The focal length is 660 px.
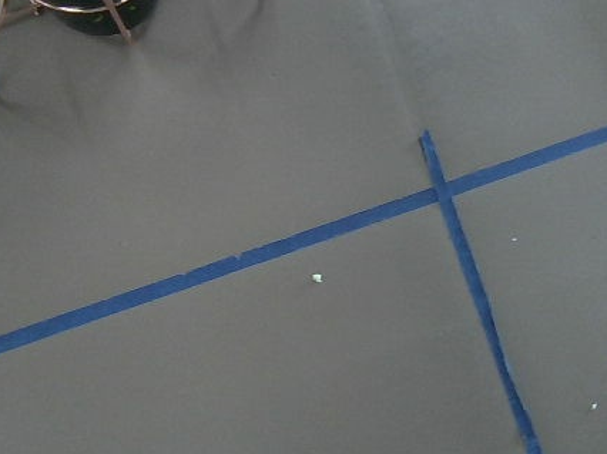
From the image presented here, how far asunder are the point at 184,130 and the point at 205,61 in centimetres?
4.5

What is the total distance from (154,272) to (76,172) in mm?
75

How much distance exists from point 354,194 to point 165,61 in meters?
0.141

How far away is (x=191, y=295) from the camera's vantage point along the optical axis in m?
0.397

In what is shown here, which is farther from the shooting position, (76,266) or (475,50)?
(475,50)

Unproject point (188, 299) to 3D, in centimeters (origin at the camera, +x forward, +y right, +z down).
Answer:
(39.7, -6.8, 4.3)

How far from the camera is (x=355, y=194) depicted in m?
0.411

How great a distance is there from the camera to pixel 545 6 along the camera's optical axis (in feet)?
1.419

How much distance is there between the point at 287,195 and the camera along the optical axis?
407mm

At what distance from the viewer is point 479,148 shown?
420mm

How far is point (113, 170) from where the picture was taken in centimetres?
39.9

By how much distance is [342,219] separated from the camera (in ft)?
1.341

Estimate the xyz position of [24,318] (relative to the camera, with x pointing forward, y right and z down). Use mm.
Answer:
(388, -160, 52)

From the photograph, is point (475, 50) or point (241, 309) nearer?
point (241, 309)

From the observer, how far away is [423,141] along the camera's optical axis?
0.418m

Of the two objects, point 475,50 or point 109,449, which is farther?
point 475,50

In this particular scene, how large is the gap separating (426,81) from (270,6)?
11.1 cm

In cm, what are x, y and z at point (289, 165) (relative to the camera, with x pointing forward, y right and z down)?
(40.9, -0.8, -3.8)

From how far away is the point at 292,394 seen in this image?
39.7 cm

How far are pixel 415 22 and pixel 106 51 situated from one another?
0.195 metres

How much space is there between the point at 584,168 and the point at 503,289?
9.7cm
